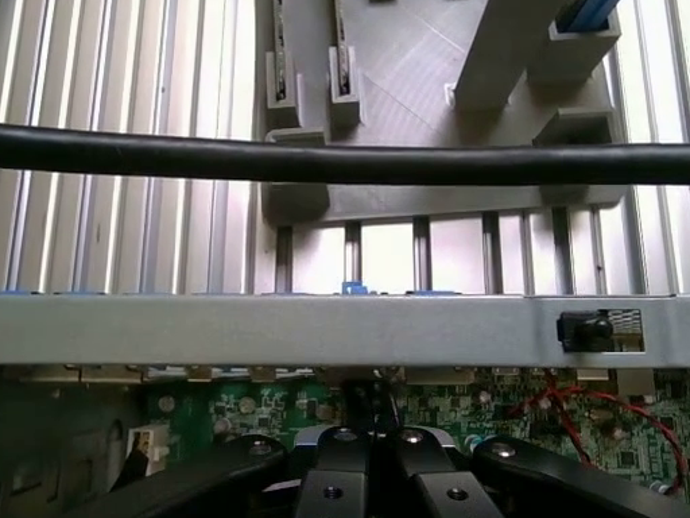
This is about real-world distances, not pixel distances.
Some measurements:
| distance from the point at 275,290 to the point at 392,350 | 18.4 centimeters. |
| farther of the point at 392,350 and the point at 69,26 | The point at 69,26. |
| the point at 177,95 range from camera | 32.4 centimeters. |
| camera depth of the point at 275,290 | 30.1 centimeters. |
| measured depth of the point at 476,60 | 27.3 centimeters. |
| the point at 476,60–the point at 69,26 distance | 25.8 centimeters. |
